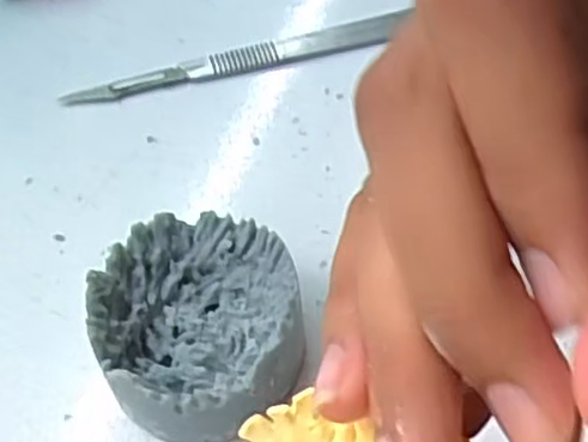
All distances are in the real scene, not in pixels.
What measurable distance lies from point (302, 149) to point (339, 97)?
2.6 cm

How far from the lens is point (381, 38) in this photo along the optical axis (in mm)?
276

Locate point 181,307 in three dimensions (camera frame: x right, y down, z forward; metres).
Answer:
(-0.029, 0.022, 0.206)

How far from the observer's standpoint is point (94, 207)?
24.0 centimetres

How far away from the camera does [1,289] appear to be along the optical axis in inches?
8.85

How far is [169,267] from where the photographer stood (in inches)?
8.10

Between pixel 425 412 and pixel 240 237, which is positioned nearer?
pixel 425 412

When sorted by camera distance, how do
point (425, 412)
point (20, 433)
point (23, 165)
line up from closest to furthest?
point (425, 412) < point (20, 433) < point (23, 165)

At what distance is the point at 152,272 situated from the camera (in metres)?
0.20

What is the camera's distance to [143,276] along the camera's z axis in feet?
0.67

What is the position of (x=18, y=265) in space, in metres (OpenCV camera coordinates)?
(-0.077, 0.012, 0.230)

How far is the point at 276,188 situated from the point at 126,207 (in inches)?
1.77

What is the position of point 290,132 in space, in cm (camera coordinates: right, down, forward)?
(-0.1, -2.9, 25.5)

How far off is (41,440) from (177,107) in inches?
4.50

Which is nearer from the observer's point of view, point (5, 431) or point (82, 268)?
point (5, 431)

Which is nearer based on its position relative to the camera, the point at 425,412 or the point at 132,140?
the point at 425,412

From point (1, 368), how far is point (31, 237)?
41 millimetres

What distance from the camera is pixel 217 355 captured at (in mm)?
199

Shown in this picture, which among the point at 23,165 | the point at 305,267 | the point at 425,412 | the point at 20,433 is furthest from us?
the point at 23,165

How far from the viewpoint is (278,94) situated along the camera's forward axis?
26.4 cm

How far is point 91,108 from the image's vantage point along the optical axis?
0.26 meters

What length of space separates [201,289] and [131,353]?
2.4 centimetres

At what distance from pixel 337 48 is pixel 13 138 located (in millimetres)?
111
